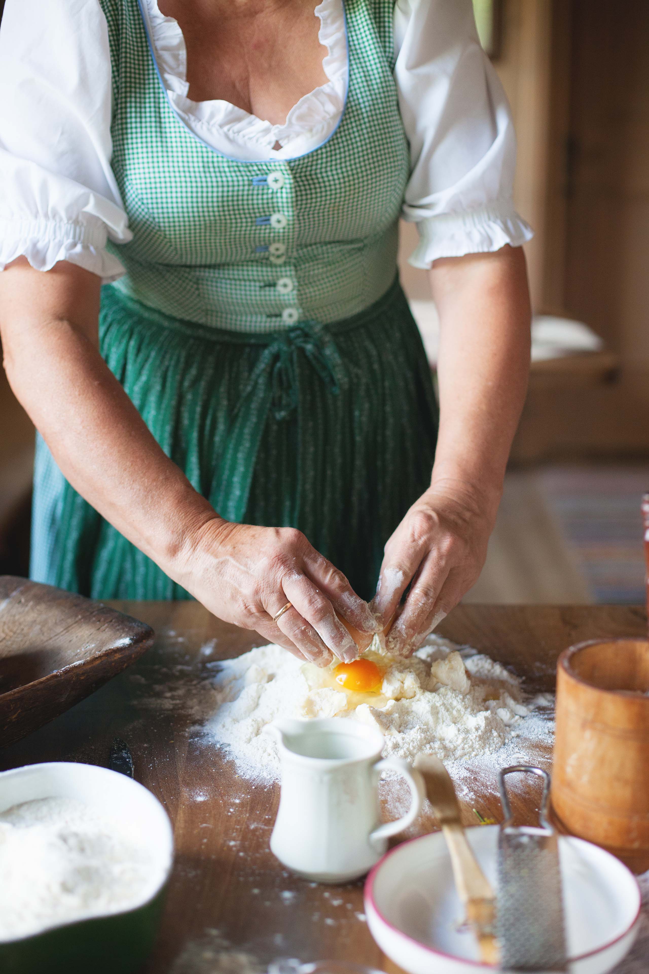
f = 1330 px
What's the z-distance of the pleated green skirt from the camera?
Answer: 1.52 metres
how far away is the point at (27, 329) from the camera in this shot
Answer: 1.31 metres
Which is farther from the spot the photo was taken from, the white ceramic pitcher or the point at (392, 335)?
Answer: the point at (392, 335)
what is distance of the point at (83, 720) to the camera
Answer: 1.25 metres
